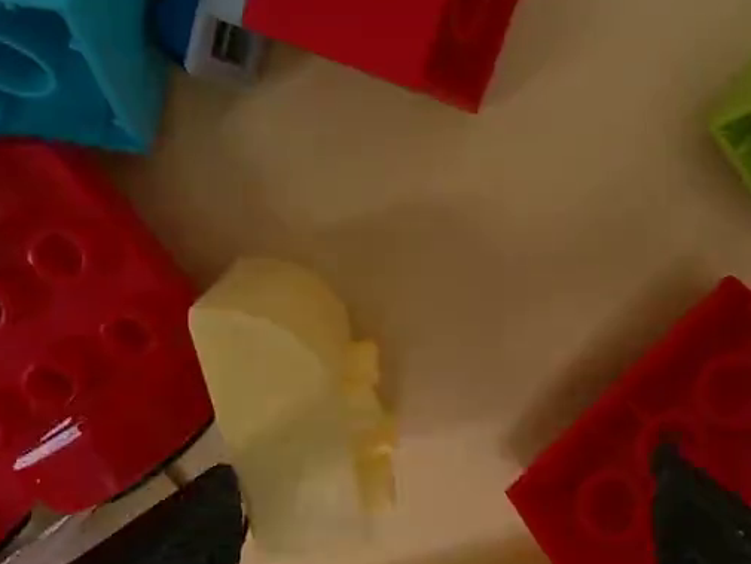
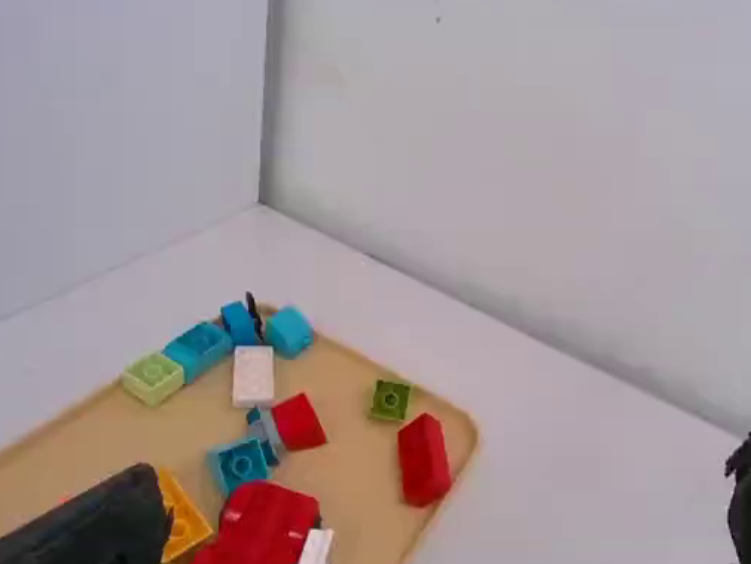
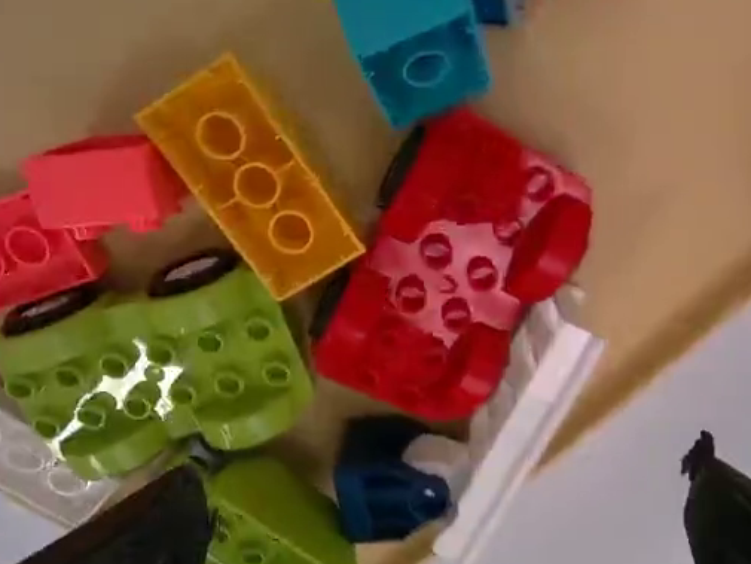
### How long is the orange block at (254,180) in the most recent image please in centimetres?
It comes to about 6.5 cm.

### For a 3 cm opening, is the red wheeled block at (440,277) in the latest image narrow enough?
No.

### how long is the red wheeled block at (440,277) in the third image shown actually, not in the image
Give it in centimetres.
Approximately 9.4 cm.

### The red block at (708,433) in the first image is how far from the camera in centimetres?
Around 10.6 cm.

